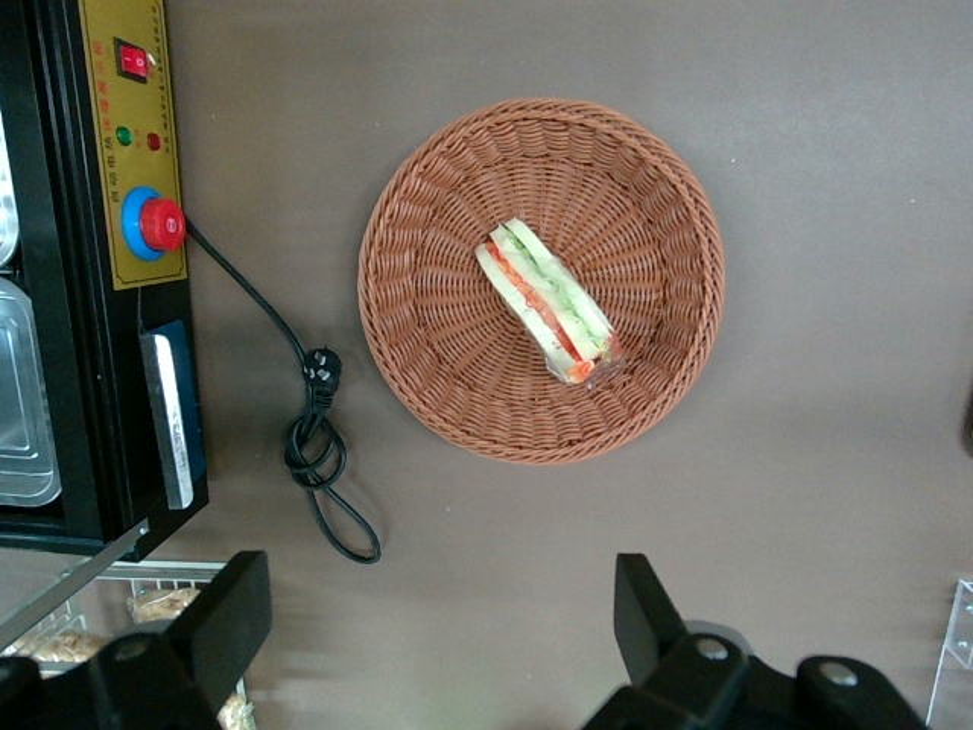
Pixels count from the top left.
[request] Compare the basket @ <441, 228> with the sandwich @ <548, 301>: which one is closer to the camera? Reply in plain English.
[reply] The sandwich is closer.
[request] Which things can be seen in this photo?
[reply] Wicker basket, sandwich, black machine with a yellow panel, power cord with plug, wire basket, black gripper parts
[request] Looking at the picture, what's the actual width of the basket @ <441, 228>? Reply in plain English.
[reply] 0.290 metres wide.
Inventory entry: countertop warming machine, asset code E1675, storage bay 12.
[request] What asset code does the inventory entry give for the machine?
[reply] The asset code is E1675.
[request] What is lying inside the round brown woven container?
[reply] A wrapped sandwich
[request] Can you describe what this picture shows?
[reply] A view down onto a grey surface shows a wrapped food item in a round wicker basket, with a black machine and its coiled power cord to the left and black robot parts along the bottom edge.
